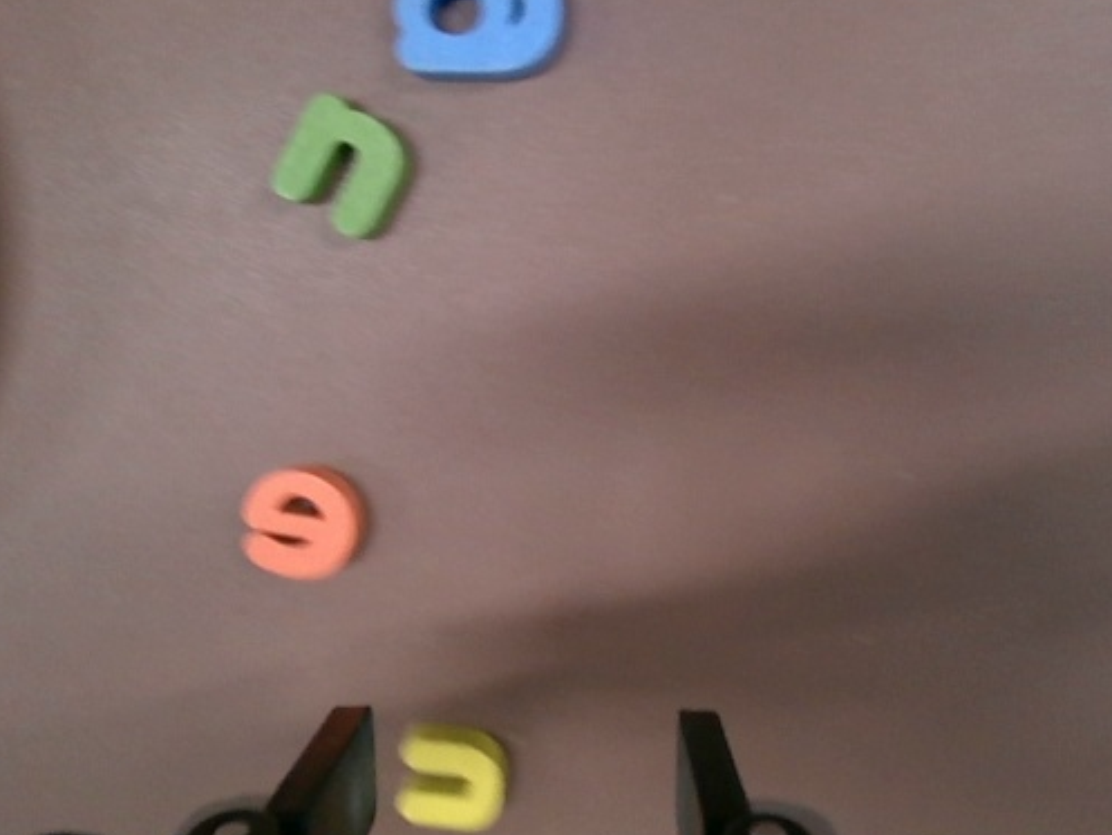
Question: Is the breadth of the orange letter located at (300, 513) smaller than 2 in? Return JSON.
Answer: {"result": true}

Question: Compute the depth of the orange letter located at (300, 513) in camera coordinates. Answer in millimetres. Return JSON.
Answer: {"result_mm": 199}

